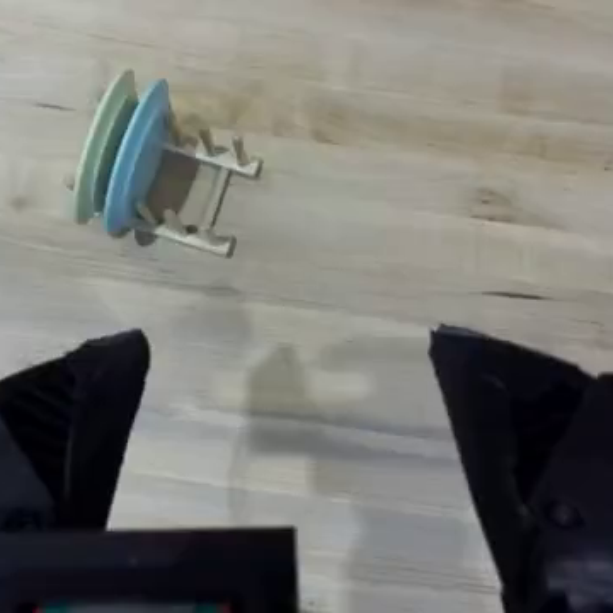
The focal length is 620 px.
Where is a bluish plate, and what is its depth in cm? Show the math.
Position in the image: (135, 169)
Endpoints: (113, 234), (164, 81)
Span in pixels = sqrt((164 - 113)^2 + (234 - 81)^2) = 161 px
True span ≈ 11.0 cm
Distance = focal length * true span / span in pixels = 620 * 11.0 / 161 = 42.4 cm
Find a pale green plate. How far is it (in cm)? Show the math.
Position in the image: (116, 108)
Endpoints: (79, 222), (128, 70)
Span in pixels = sqrt((128 - 79)^2 + (222 - 70)^2) = 160 px
True span ≈ 10.6 cm
Distance = focal length * true span / span in pixels = 620 * 10.6 / 160 = 41.1 cm
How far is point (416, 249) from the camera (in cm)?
50.2
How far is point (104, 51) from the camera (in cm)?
51.8
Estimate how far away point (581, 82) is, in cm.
51.7
